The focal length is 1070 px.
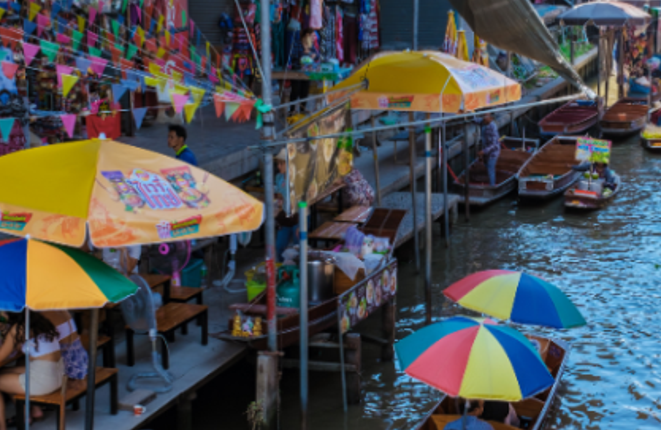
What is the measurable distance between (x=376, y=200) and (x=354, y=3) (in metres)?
7.29

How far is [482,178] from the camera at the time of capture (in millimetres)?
22951

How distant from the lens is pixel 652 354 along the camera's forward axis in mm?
14289

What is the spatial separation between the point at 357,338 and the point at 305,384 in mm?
1470

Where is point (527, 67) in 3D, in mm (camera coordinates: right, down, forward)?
(5572, -4188, 30389)

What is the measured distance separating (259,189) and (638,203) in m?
9.92

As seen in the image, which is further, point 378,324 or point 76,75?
point 378,324

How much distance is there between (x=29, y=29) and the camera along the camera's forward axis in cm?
1399

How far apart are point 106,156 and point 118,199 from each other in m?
0.57

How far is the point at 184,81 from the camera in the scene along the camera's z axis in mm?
12554

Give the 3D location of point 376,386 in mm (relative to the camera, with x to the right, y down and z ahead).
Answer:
(571, 2140, 13362)

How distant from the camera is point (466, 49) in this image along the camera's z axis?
2116 centimetres

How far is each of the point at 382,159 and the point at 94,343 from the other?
13126 mm

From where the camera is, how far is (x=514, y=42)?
567 inches

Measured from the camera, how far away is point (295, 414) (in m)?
12.5

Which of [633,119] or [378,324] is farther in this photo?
[633,119]

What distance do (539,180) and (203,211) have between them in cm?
1432

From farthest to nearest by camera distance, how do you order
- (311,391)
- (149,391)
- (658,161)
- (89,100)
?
(658,161), (89,100), (311,391), (149,391)

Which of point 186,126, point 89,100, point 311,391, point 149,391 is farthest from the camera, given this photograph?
point 186,126

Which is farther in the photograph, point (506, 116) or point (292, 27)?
point (506, 116)

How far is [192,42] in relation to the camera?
744 inches

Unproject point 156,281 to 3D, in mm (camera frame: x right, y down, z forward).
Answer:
(-1946, 754, 12311)

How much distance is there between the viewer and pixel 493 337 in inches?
397
